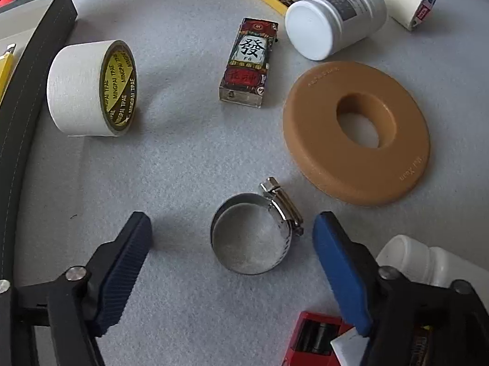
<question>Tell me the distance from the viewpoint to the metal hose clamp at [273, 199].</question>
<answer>Around 12.0 centimetres.</answer>
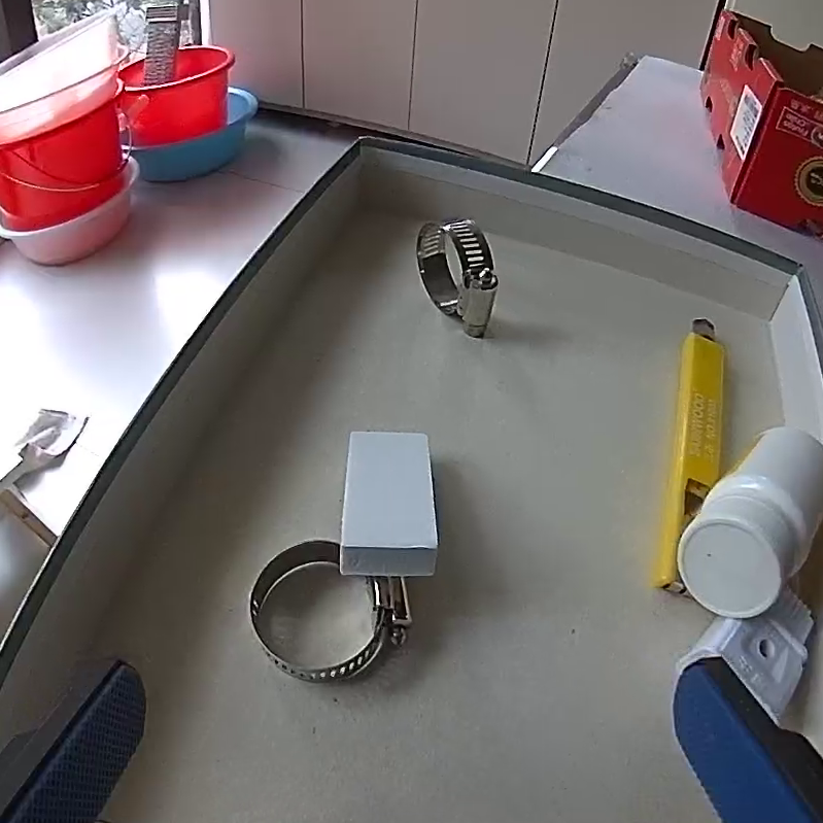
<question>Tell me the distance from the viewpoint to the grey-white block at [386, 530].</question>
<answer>Around 15.2 centimetres.</answer>
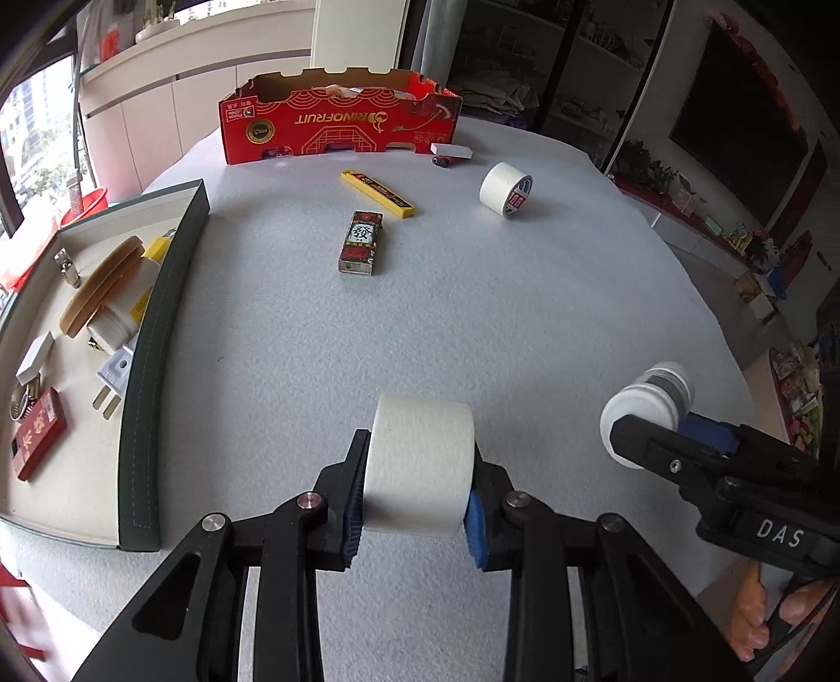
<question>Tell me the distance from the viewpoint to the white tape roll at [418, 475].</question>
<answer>Around 8.4 centimetres.</answer>
